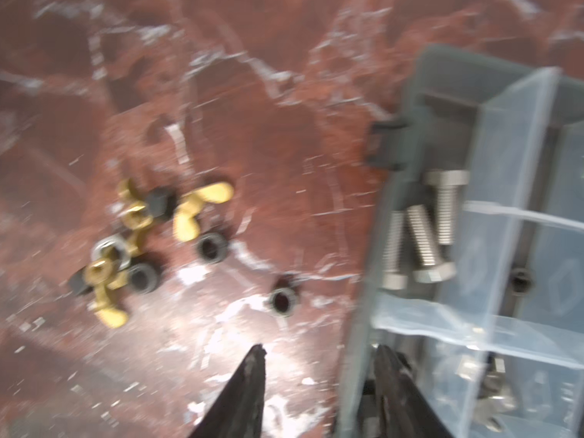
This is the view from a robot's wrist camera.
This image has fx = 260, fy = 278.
the small dark hex nut at (212, 246) span across - 2.3 cm
the small dark hex nut at (212, 246) range from camera - 19.0 cm
